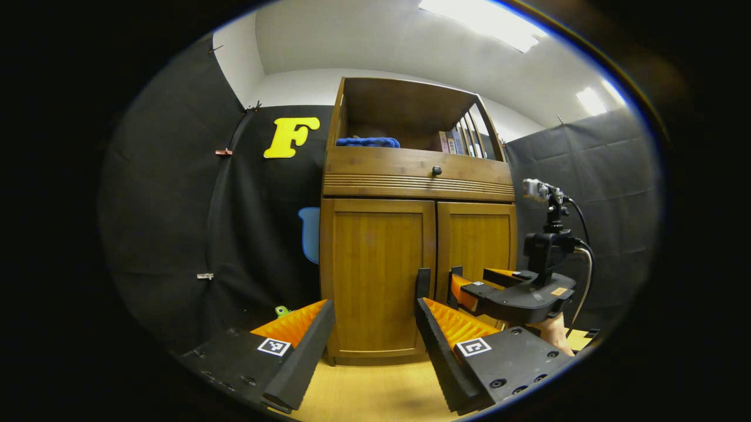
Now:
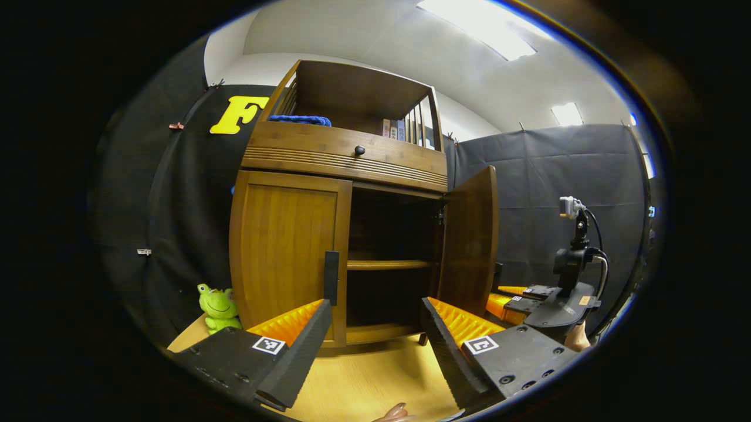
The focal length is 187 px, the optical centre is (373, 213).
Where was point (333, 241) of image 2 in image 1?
[422, 259]
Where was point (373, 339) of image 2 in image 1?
hidden
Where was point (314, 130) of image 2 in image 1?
[387, 153]
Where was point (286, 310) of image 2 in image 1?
[375, 326]
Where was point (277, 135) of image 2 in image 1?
[354, 161]
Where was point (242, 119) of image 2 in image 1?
[295, 142]
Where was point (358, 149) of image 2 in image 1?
[434, 169]
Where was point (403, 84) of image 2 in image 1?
[450, 94]
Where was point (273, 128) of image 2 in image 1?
[346, 153]
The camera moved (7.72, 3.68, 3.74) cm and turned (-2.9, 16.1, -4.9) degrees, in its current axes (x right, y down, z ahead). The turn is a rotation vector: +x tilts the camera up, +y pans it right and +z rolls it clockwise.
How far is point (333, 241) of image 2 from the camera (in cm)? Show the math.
Same point in image 1: (422, 259)
Lens distortion: too large to triangulate
Estimated depth ≈ 42.2 cm
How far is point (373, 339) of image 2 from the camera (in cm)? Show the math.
Same point in image 1: hidden, so can't triangulate
Estimated depth ≈ 46.1 cm
